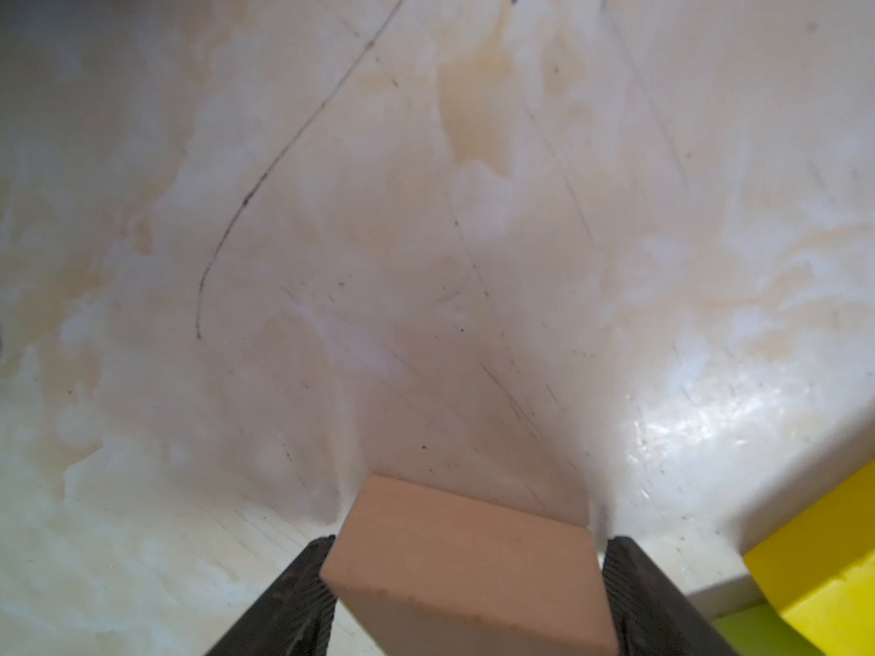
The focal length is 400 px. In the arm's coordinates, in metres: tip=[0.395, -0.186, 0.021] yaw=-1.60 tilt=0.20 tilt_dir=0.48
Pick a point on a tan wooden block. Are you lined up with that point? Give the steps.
Tan wooden block: at (464, 582)
Where the gripper would land: (464, 563)
Error right in the picture ≈ 0.002 m
Error up in the picture ≈ 0.010 m (as if seen from straight overhead; perspective puts the point's pixel below the landing spot)
Picture right, in the arm's axes = (cos(yaw), sin(yaw)) = (cos(-1.60), sin(-1.60)) = (-0.029, -1.000)
Picture up, in the arm's axes = (-sin(yaw), cos(yaw)) = (1.000, -0.029)
Move = error right × picture right + error up × picture up = 0.002 × (-0.029, -1.000) + 0.010 × (1.000, -0.029) = (0.010, -0.002) m
Target = tip + move = (0.395, -0.186) + (0.010, -0.002) = (0.405, -0.188) m
Length of the move = √(0.010² + (-0.002)²) = 0.010 m
Lined up (within 0.02 m)? 0.010 < 0.02, so yes
